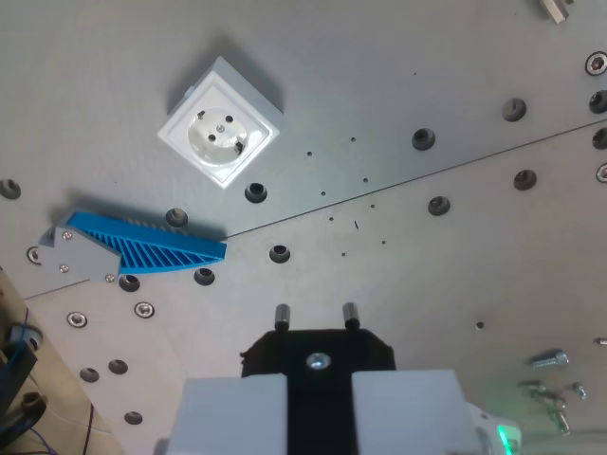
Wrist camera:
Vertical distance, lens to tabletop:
43 cm.
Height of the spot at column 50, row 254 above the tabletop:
4 cm.
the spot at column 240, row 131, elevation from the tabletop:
3 cm.
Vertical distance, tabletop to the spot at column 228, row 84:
4 cm.
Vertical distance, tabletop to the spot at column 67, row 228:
4 cm.
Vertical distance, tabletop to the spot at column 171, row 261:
3 cm.
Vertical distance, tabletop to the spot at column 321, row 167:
0 cm.
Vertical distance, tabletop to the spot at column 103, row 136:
0 cm.
